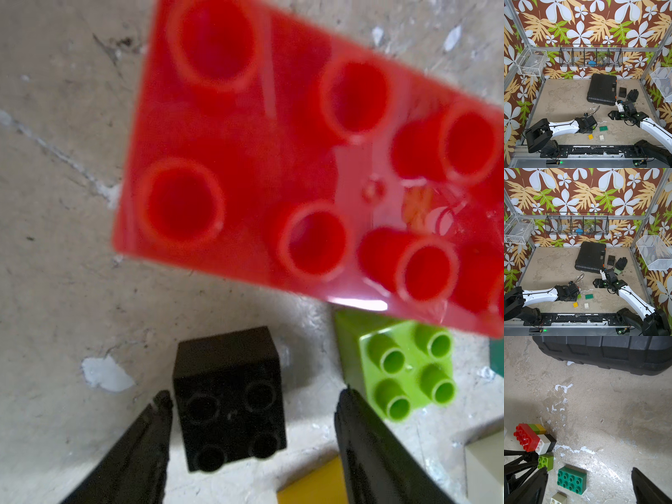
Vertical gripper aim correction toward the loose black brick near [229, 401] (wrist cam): up
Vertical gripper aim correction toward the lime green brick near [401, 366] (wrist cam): up
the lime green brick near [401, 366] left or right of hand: right
